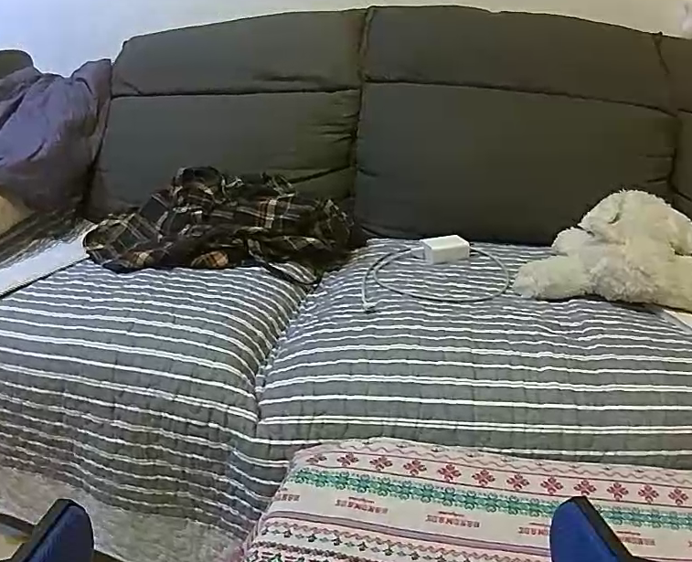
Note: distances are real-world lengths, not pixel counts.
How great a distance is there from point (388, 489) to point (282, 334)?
0.282 meters

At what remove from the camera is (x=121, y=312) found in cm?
62.4

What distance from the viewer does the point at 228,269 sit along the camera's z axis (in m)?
0.774

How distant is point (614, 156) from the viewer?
0.872 m

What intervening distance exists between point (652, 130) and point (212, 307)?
789mm

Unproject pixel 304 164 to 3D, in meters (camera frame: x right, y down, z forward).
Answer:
(-0.071, -0.205, 0.982)

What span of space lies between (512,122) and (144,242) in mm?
632

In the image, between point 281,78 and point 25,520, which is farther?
point 281,78

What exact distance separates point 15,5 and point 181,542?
4.965ft

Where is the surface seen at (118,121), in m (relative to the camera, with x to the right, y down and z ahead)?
(-0.458, -0.336, 1.062)

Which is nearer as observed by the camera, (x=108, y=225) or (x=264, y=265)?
(x=264, y=265)

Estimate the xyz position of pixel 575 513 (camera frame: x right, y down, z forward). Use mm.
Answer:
(47, 45, 100)

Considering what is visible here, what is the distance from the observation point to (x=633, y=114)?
34.58 inches

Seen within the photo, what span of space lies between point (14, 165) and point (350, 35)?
66.7 cm

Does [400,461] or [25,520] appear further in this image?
[25,520]

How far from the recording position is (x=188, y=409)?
535 mm

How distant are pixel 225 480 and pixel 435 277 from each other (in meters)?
0.390

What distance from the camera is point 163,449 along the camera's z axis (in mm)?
551

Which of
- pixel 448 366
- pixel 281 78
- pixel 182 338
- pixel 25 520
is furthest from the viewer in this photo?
pixel 281 78

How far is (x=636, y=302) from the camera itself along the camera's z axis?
0.630m

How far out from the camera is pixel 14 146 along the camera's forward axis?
90.3 centimetres

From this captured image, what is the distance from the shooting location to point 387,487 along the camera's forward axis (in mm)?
420

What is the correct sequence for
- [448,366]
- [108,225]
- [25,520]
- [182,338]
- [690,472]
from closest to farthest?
[690,472] → [448,366] → [182,338] → [25,520] → [108,225]
